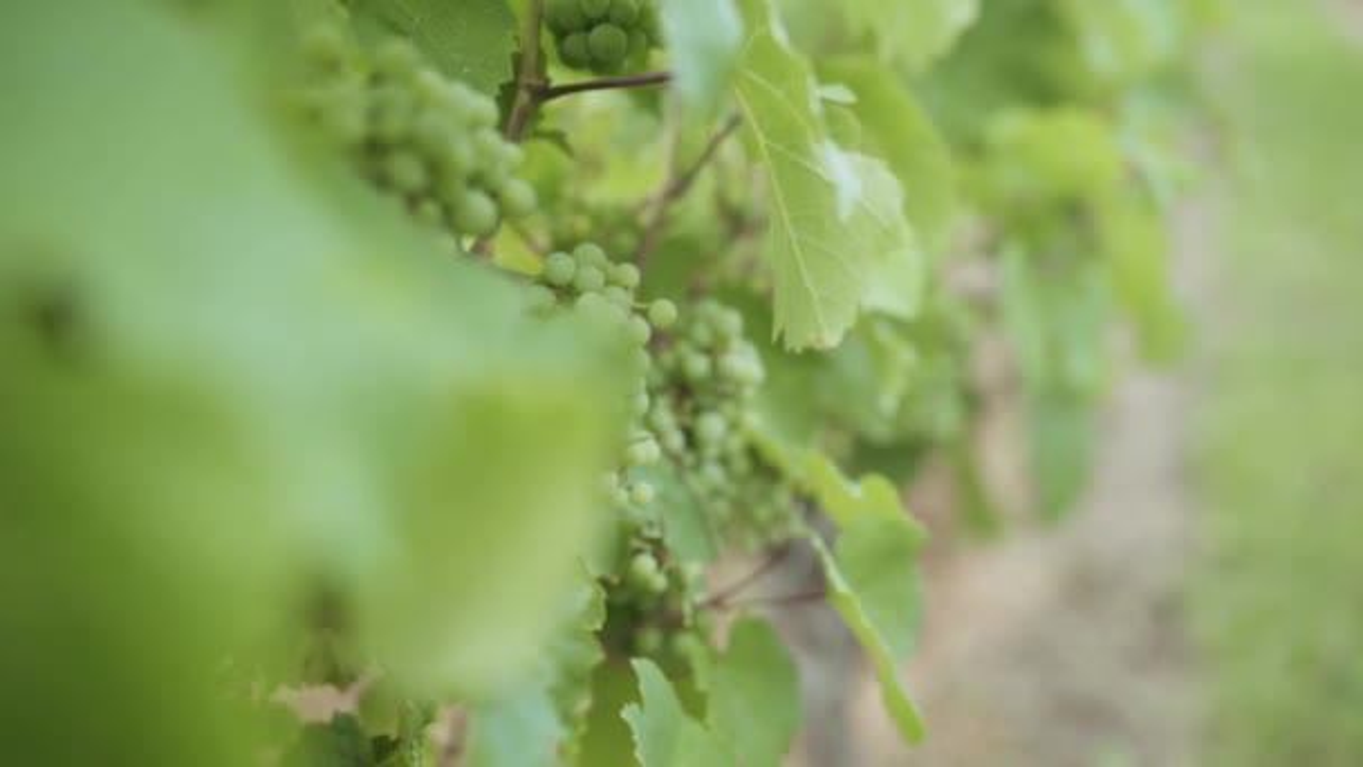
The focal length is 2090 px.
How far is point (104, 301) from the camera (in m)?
0.433
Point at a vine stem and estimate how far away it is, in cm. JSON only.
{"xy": [678, 182], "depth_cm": 88.4}
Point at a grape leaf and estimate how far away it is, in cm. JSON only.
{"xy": [879, 602], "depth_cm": 80.1}
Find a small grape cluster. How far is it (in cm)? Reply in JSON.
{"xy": [640, 326], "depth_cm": 63.7}
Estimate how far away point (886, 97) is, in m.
0.898
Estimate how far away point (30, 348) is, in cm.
44.2
